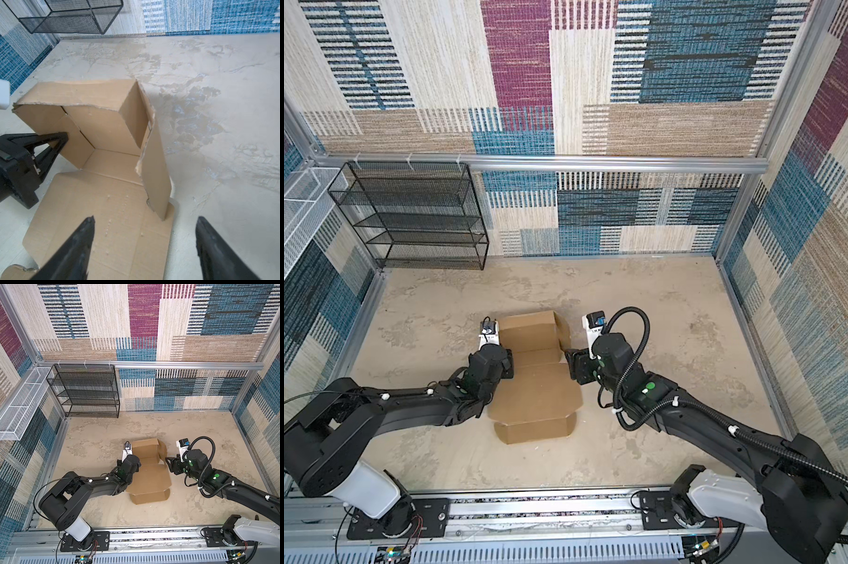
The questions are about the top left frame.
(1) which way to nudge the arm for the brown corrugated cardboard box located at (107, 193), left or right
Return JSON.
Solution: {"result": "left"}
(2) How far ahead, along the approach direction, is the brown corrugated cardboard box located at (107, 193) from the gripper fingers? (in meters) Return JSON.
Solution: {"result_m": 0.144}
